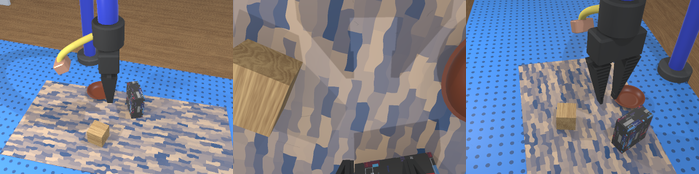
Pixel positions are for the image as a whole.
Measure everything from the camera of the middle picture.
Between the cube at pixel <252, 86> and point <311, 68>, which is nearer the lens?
The cube at pixel <252, 86>
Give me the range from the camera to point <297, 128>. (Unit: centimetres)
20.4 cm
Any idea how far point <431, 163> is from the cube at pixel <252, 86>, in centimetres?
14.7 cm
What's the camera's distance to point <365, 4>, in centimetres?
16.1 cm
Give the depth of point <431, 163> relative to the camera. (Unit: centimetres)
19.9 cm
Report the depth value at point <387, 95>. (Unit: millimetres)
189 mm
